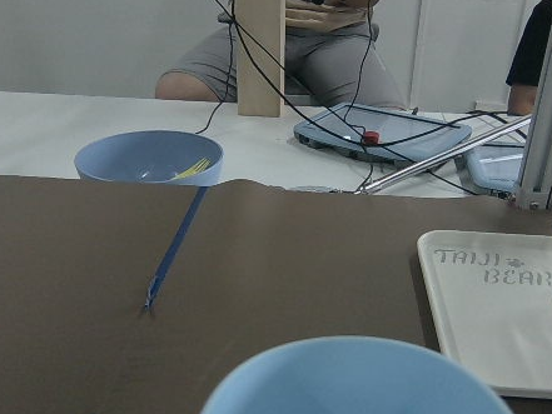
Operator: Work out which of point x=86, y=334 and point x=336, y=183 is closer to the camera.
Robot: Point x=86, y=334
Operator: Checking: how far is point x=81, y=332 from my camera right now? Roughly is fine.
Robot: 46 cm
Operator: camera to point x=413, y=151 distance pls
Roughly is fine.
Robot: 102 cm
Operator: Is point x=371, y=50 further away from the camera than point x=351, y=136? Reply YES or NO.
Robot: YES
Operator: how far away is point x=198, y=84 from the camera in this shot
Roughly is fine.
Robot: 141 cm
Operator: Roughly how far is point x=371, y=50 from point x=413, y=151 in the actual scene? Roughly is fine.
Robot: 61 cm
